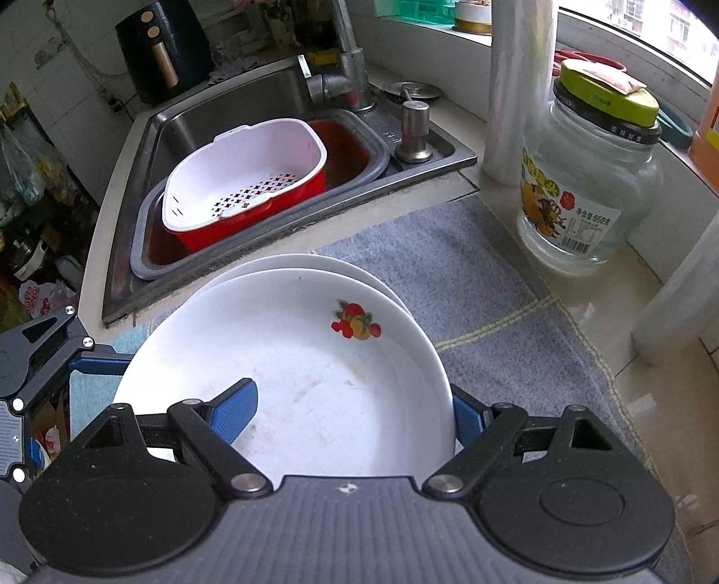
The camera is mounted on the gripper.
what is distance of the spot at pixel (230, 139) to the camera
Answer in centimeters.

Close to 40.5 centimeters.

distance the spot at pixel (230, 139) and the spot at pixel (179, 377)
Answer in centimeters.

Close to 39.1 centimeters.

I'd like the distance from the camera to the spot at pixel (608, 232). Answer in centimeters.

Somewhere near 17.4 centimeters.

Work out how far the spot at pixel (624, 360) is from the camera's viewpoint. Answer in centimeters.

I'd say 17.8 centimeters.

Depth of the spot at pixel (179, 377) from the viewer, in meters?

Estimated at 0.142 meters.

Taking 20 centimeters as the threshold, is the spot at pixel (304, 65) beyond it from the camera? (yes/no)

yes

